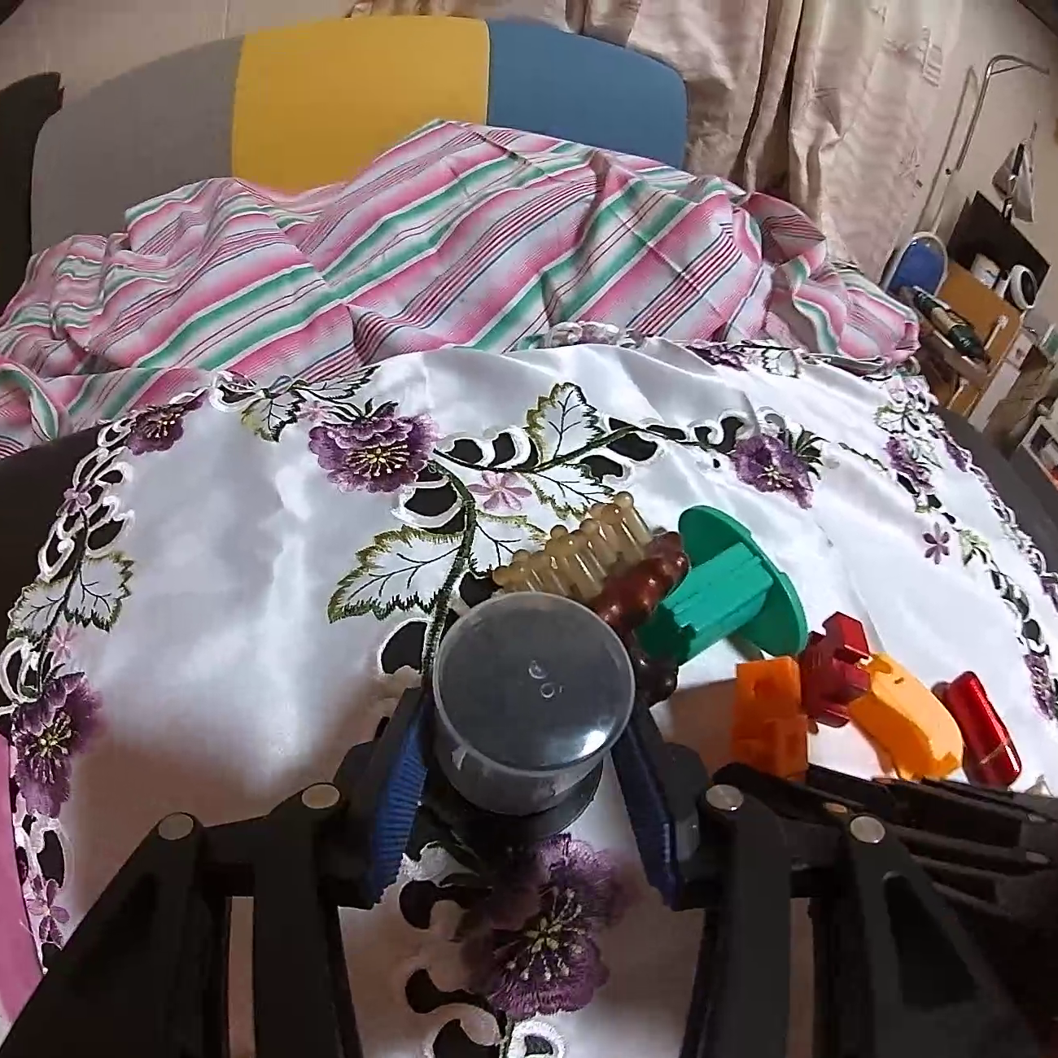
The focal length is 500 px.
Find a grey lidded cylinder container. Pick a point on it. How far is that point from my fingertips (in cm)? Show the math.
Where the fingertips would meet: at (519, 699), depth ≈ 13.1 cm
Grey lidded cylinder container: at (532, 701), depth ≈ 10.1 cm
Forward = object depth - fingertip depth = 10.1 - 13.1 = -3.0 cm
Right of the fingertips ≈ 0.3 cm
Down from the fingertips ≈ -0.7 cm
Straight-line distance = √(forward² + right² + down²) = √((-3.0)² + 0.3² + (-0.7)²) = 3.1 cm
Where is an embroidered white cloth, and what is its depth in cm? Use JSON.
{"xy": [223, 570], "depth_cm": 17.4}
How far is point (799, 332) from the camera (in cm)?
42.3
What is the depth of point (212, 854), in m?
0.062
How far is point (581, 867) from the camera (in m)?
0.130
